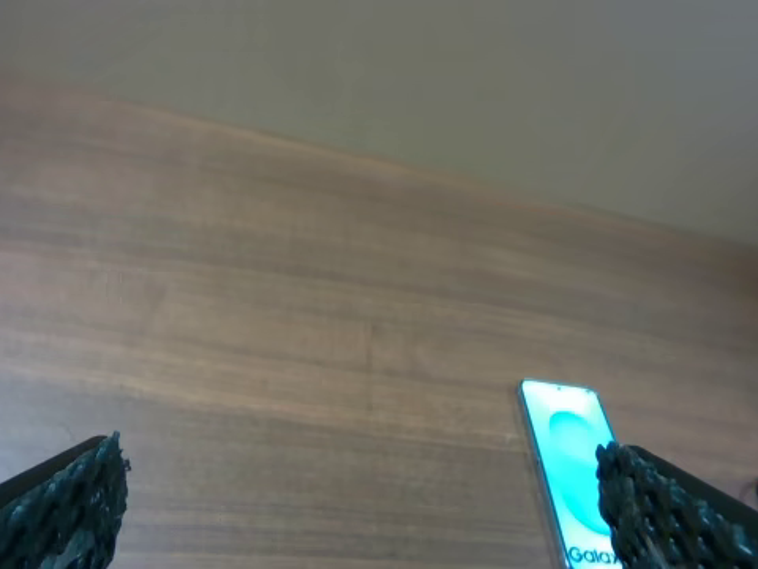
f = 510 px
Given the gripper's current pointing direction, how far ahead of the fingertips is the phone in cm? Tell me briefly.
About 23.8 cm along the axis.

The phone, relative to the gripper: left side or right side? Tell me briefly.
Confirmed: right.

